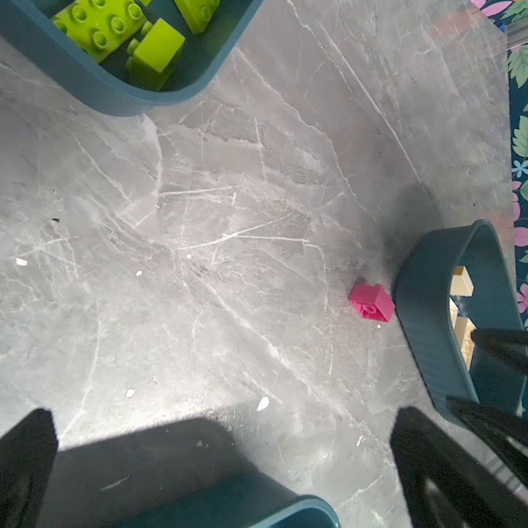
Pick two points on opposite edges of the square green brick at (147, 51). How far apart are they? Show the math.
True size ≈ 3.0 cm
Edges: (128, 45), (176, 62)
Size in pixels = √((176 - 128)² + (62 - 45)²) = 51 px
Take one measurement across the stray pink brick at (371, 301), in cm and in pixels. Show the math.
True size ≈ 4.5 cm
Edges: (349, 297), (394, 305)
Size in pixels = √((394 - 349)² + (305 - 297)²) = 46 px
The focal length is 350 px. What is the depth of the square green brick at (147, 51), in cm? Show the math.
Distance = focal length × true size / size in pixels = 350 × 3.0 / 51 = 20.6 cm
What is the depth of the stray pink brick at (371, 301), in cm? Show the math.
Distance = focal length × true size / size in pixels = 350 × 4.5 / 46 = 34.2 cm
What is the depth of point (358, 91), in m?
0.389
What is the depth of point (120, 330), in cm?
22.7
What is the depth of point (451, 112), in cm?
52.7
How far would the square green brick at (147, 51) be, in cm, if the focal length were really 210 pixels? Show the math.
Distance = focal length × true size / size in pixels = 210 × 3.0 / 51 = 12.4 cm
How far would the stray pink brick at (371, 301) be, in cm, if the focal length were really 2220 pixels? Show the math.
Distance = focal length × true size / size in pixels = 2220 × 4.5 / 46 = 217.2 cm
